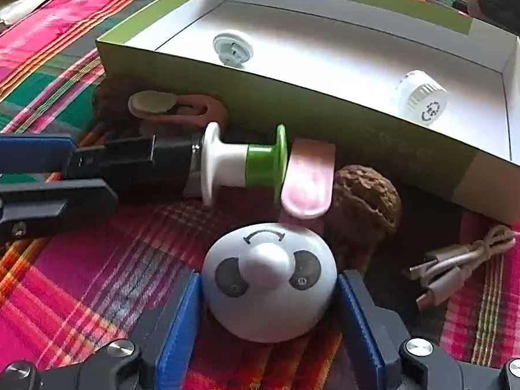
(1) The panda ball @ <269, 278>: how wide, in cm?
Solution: Somewhere near 4.3 cm.
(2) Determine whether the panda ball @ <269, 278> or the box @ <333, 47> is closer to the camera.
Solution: Pretty sure it's the panda ball.
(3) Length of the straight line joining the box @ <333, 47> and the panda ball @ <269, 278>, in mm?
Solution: My estimate is 178 mm.
